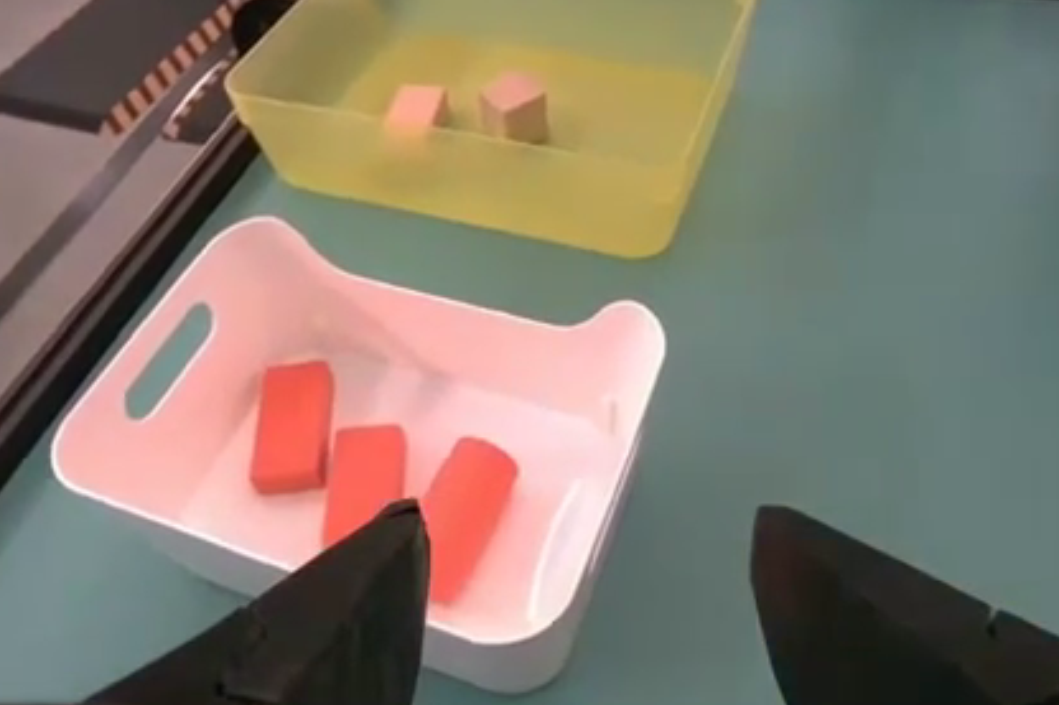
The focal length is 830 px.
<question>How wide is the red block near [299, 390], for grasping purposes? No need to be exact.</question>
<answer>About 3 cm, judging by the image.</answer>
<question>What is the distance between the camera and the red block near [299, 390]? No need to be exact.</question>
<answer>It's 37 cm away.</answer>
